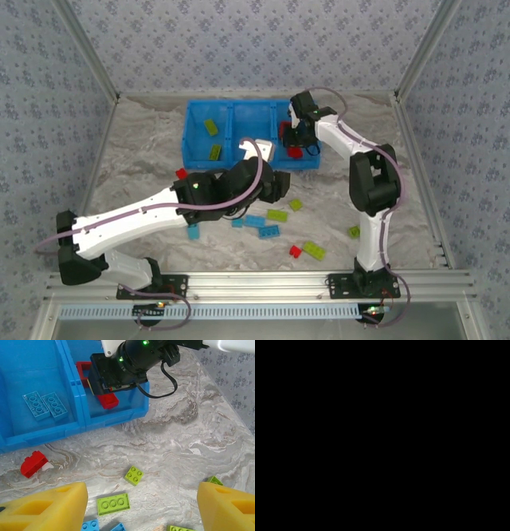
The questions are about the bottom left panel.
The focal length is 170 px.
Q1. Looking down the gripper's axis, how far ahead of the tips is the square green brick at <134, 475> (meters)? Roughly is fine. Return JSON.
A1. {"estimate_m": 0.22}

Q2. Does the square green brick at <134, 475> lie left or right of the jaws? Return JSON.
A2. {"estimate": "left"}

